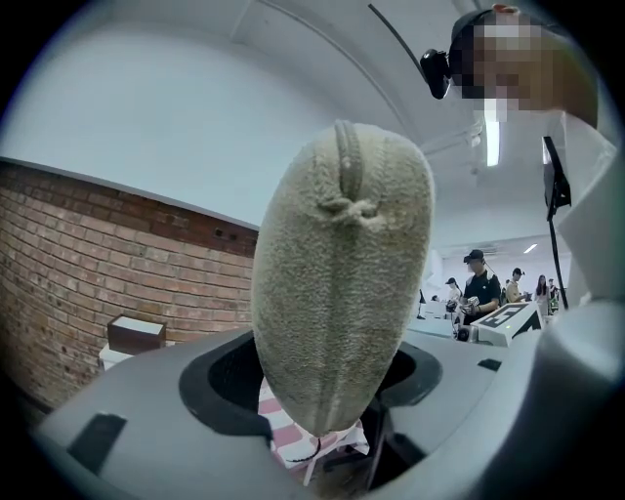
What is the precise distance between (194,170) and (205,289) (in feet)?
1.811

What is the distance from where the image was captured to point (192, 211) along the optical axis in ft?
1.931

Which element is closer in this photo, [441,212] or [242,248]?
[242,248]

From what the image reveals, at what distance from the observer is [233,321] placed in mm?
671

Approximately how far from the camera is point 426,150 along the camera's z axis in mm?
1403

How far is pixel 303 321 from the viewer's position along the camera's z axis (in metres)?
0.062

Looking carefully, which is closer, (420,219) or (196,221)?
(420,219)

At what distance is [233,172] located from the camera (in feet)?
2.005

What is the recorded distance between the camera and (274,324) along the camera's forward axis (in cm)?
6.5

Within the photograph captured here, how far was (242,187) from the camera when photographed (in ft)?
2.092

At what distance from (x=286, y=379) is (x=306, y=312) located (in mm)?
48

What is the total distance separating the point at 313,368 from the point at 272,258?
5.9cm

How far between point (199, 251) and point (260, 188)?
43.0 centimetres

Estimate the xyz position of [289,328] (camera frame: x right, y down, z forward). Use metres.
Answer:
(-0.011, 0.035, 0.064)

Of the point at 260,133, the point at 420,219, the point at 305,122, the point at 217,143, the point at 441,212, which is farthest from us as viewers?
the point at 441,212

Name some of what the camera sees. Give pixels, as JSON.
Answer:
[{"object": "glasses case", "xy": [342, 284]}]

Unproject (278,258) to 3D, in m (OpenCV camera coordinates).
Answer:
(-0.014, 0.002, 0.062)

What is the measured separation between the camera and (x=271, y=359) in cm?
6.9
